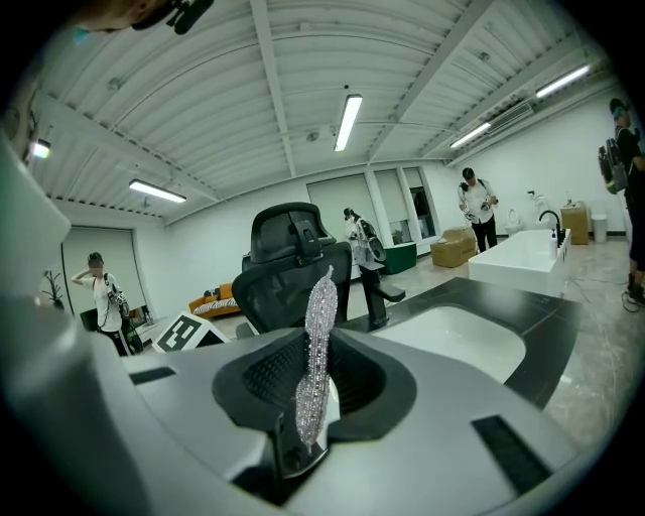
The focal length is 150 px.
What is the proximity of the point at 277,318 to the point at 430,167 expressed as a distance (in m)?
5.270

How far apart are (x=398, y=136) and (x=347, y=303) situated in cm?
368.4

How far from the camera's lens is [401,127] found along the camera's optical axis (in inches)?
89.32

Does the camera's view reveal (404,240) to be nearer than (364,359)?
No

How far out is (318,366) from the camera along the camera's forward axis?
96 millimetres

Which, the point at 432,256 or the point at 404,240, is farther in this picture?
the point at 404,240

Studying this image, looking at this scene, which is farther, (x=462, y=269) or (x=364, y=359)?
(x=462, y=269)

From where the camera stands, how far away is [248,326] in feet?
2.530

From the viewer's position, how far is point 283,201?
11.367 feet

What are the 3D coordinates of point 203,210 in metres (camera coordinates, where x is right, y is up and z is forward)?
(-3.021, 1.133, 3.244)

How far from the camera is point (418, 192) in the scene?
3773 millimetres

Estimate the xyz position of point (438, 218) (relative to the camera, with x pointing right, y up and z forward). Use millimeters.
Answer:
(3286, 1011, 3575)

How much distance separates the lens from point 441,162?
349.7cm

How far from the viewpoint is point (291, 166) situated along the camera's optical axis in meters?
2.864

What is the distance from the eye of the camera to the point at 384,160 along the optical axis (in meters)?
3.407

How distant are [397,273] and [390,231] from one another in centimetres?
123.2

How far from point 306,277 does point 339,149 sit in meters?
2.696

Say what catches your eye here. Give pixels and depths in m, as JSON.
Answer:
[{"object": "scrub cloth", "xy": [316, 343], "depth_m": 0.100}]
